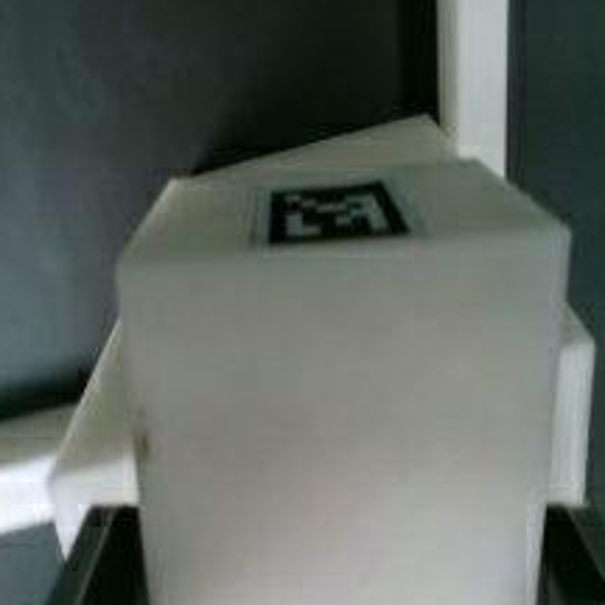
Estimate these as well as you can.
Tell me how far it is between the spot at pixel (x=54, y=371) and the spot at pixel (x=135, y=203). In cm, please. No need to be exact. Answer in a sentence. The vector from the spot at pixel (x=54, y=371) to the spot at pixel (x=135, y=203) has a length of 7 cm.
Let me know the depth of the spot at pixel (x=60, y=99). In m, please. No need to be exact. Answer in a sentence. The estimated depth of the spot at pixel (x=60, y=99) from the camera is 0.21 m.
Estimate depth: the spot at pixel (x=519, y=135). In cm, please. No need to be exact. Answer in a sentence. Looking through the camera, the spot at pixel (x=519, y=135) is about 22 cm away.
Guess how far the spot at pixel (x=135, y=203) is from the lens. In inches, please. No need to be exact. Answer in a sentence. From the lens, the spot at pixel (x=135, y=203) is about 9 in away.
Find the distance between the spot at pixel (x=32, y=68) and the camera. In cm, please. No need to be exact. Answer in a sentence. Looking through the camera, the spot at pixel (x=32, y=68) is about 21 cm away.
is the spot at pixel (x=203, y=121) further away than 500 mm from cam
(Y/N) N
